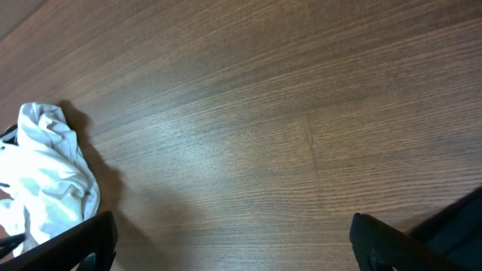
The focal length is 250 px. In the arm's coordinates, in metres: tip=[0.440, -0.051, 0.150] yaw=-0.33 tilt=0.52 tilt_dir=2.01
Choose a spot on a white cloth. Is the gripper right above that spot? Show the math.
White cloth: pixel (53, 190)
Going straight down, the gripper lands at: (298, 160)
Gap right in the image ≈ -0.313 m
Gap up in the image ≈ -0.055 m
Image right, in the arm's axes = (cos(yaw), sin(yaw)) = (cos(-0.33), sin(-0.33)) = (0.946, -0.324)
Image up, in the arm's axes = (-sin(yaw), cos(yaw)) = (0.324, 0.946)
Move = gap right · image right + gap up · image up = -0.313 · (0.946, -0.324) + (-0.055) · (0.324, 0.946) = (-0.314, 0.049) m
New position = tip + move = (0.440, -0.051) + (-0.314, 0.049) = (0.126, -0.002) m
Length of the move = √((-0.314)² + 0.049²) = 0.318 m
Lined up (within 0.02 m)? 0.318 ≥ 0.02, so no
